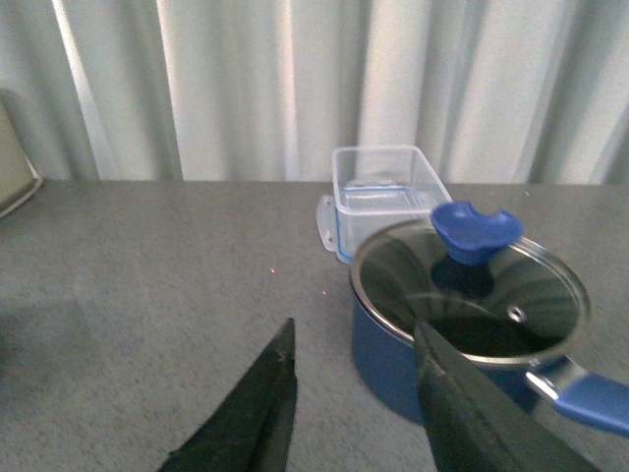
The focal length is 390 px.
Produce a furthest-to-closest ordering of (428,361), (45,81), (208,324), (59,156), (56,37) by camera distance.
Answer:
(59,156) → (45,81) → (56,37) → (208,324) → (428,361)

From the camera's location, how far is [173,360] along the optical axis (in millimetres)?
349

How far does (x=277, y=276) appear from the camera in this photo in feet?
1.492

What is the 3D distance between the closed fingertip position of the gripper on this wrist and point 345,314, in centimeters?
30.5

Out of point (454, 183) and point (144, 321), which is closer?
point (144, 321)

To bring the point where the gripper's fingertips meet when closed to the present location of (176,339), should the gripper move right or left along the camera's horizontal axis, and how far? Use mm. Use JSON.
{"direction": "left", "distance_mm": 139}

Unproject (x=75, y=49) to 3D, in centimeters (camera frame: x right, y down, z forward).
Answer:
(-35.4, -28.2, 57.2)

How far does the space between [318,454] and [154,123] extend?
1.956 feet

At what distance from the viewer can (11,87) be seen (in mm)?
608

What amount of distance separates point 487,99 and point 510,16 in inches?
4.41

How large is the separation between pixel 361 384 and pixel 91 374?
0.763 feet

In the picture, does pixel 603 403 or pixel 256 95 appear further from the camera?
pixel 256 95

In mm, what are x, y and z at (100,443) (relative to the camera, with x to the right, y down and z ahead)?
(-156, 148, 282)

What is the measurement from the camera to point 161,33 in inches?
22.00

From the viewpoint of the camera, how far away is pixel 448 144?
654 millimetres

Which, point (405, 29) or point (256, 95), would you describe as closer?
point (405, 29)

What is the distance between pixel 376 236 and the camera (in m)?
0.345

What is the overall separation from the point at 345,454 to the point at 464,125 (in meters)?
0.530

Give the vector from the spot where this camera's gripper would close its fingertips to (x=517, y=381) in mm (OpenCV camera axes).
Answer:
(120, 66, 144)

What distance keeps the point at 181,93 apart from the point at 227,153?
11.7 centimetres

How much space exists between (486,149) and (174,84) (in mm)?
508

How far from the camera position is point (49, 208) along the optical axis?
605 millimetres

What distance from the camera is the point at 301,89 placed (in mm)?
592

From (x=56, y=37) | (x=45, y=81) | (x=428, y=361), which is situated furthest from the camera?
(x=45, y=81)

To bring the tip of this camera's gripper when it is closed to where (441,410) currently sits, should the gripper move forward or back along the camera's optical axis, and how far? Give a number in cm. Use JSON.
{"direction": "back", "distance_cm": 2.0}

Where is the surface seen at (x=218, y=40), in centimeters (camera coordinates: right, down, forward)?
(-14.3, -29.6, 57.5)

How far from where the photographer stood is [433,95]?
60.8cm
